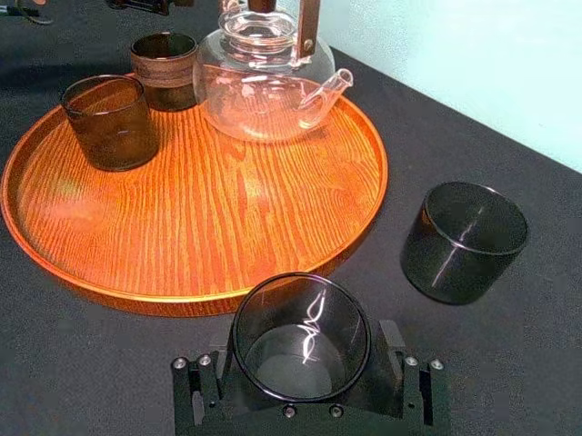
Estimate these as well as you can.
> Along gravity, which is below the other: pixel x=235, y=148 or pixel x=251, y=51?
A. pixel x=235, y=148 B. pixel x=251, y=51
A
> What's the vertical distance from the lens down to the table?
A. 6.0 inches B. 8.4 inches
B
